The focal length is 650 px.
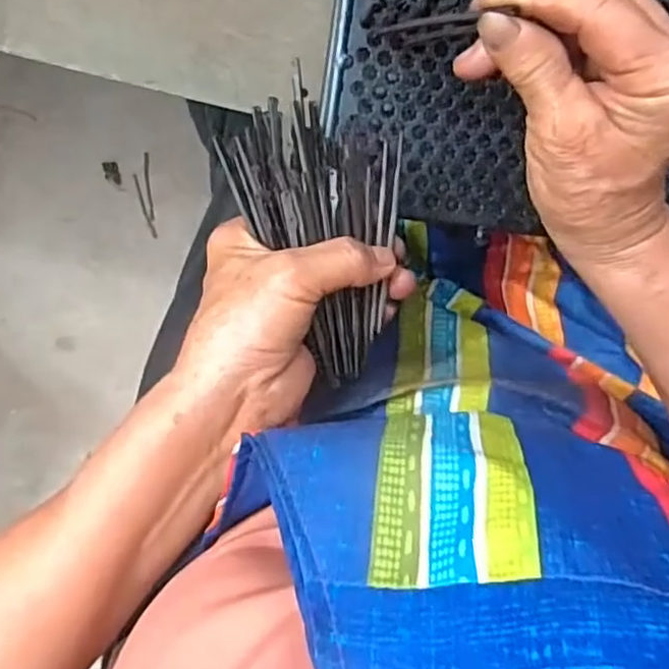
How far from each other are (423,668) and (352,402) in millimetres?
165

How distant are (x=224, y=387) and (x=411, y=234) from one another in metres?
0.29

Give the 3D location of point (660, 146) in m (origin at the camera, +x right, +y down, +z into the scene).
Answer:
(0.117, -0.071, 0.240)

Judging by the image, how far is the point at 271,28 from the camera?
0.39 metres

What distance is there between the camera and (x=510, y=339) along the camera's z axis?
42.1cm

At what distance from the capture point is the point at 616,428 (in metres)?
0.36

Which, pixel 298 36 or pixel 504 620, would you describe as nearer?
pixel 504 620

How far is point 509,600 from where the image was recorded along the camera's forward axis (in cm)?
20.0

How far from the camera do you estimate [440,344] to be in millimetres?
406

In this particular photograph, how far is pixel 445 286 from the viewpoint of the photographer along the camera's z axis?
0.45m

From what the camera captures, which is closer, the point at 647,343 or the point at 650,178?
the point at 650,178

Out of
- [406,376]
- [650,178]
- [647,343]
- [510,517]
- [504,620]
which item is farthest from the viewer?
[406,376]

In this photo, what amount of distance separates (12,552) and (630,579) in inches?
9.70

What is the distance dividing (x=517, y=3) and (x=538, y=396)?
7.80 inches

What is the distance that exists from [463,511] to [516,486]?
1.9cm

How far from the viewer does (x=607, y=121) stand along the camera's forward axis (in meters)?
0.24

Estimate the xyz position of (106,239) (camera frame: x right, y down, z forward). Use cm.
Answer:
(-34.8, -14.9, 95.2)

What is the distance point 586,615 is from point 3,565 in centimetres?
23.8

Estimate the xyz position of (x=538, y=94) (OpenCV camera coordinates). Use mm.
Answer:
(78, -95, 248)

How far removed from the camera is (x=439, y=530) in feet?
0.75

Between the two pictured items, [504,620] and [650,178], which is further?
[650,178]

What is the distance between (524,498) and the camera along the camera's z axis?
0.23 metres

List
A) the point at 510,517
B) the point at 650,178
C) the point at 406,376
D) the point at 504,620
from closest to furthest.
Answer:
the point at 504,620
the point at 510,517
the point at 650,178
the point at 406,376
